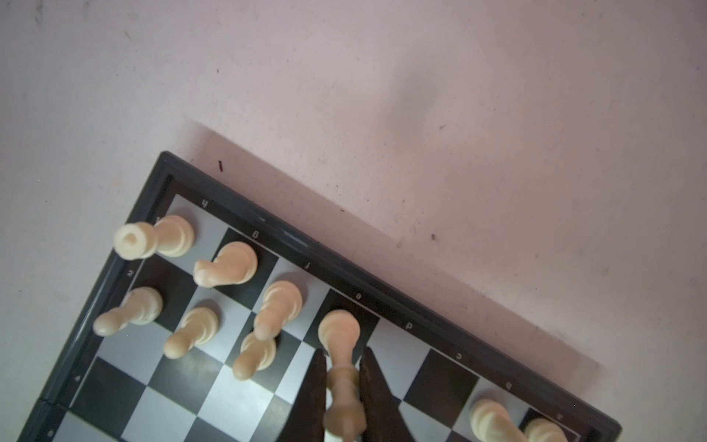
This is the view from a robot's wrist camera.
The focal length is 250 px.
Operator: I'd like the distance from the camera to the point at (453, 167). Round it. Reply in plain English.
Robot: In camera coordinates, the point at (453, 167) has a depth of 13 centimeters.
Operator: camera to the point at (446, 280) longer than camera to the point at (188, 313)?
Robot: yep
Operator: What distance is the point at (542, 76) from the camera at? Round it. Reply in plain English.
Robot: The point at (542, 76) sits 13 centimeters from the camera.
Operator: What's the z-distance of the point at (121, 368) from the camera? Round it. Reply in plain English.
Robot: The point at (121, 368) is at a depth of 12 centimeters.
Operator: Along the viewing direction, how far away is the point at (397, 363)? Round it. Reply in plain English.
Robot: The distance between the lens and the point at (397, 363) is 12 centimeters.
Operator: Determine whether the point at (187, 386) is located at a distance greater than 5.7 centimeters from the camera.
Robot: yep
